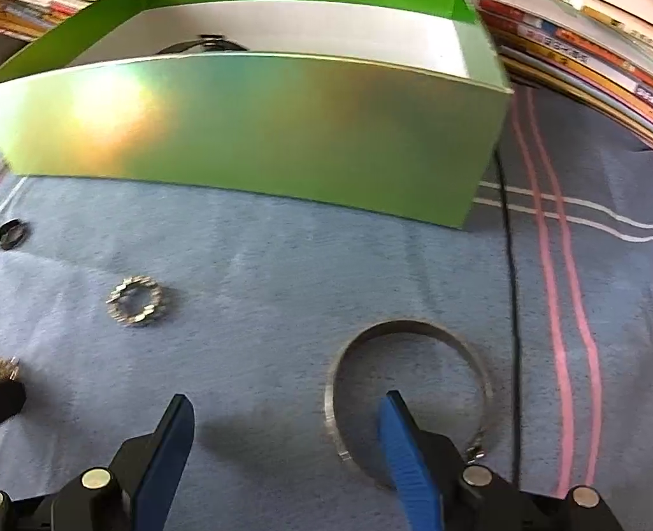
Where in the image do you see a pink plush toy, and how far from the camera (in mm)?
I can't answer that: there isn't a pink plush toy in the photo.
